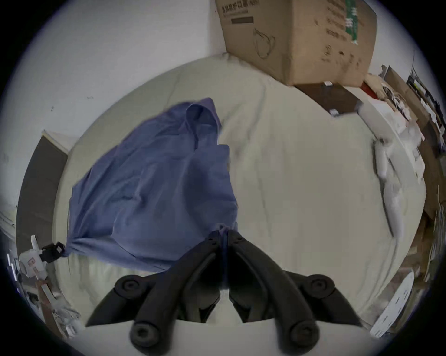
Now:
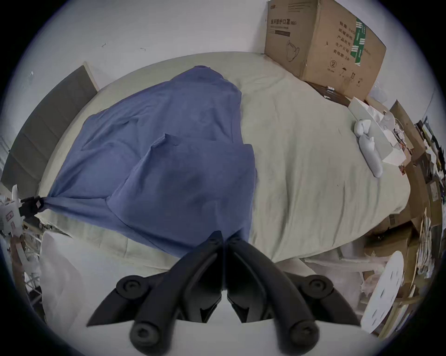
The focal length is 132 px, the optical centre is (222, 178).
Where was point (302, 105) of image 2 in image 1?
[306, 165]
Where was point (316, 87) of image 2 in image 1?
[312, 93]
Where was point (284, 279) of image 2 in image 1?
on the gripper
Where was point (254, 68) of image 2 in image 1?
[215, 90]
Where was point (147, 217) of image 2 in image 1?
moved
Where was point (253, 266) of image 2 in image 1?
on the gripper
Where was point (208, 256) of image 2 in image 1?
on the gripper
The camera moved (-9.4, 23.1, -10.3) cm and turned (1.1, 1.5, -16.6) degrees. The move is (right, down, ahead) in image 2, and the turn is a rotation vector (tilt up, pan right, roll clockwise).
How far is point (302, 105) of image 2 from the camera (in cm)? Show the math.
In image 1: (306, 165)
Lens distortion: too large to triangulate
Estimated depth ≈ 29.6 cm
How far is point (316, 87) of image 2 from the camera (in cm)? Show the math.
In image 1: (312, 93)
Lens distortion: too large to triangulate
Estimated depth ≈ 39.0 cm
